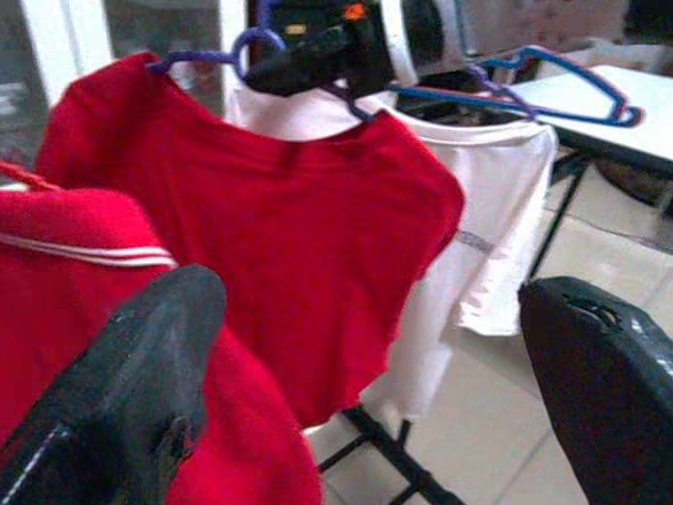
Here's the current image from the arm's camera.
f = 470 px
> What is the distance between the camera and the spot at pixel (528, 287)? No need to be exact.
That's 93mm.
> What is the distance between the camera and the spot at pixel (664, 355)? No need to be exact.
That's 65mm.
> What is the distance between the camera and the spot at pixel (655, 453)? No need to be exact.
That's 63mm.
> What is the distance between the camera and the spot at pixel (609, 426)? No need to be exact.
That's 71mm.
